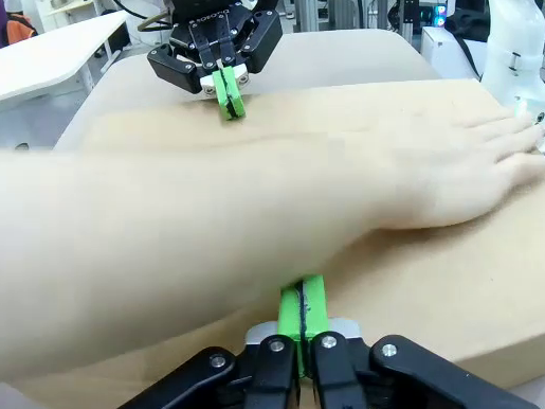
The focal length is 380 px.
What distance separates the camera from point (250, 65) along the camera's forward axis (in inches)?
11.99

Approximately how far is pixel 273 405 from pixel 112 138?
0.270 m

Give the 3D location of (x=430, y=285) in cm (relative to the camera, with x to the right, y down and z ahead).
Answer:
(7.1, 3.7, 16.0)

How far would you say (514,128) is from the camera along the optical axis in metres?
0.246

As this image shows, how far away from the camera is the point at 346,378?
0.296 feet

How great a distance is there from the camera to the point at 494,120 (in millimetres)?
256

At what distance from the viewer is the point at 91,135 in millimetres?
304

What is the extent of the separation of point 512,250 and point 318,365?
13.0cm

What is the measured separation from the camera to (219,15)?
338 mm

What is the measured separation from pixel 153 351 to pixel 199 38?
27.1 cm

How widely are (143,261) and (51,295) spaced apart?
0.030m

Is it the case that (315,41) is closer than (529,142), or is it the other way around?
(529,142)

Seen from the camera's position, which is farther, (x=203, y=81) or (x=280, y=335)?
(x=203, y=81)

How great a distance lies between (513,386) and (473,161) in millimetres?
156

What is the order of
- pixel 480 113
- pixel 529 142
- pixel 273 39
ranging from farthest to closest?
pixel 273 39 > pixel 480 113 > pixel 529 142

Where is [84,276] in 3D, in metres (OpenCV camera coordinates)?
(-0.055, 0.021, 0.101)

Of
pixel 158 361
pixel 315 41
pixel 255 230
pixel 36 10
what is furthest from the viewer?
pixel 36 10

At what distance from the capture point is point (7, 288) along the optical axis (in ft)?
0.290

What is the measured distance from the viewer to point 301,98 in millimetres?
305

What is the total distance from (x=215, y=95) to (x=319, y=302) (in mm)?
239

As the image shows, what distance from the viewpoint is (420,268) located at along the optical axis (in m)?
0.167

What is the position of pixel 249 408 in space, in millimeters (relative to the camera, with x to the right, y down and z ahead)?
(-6, 49, 83)
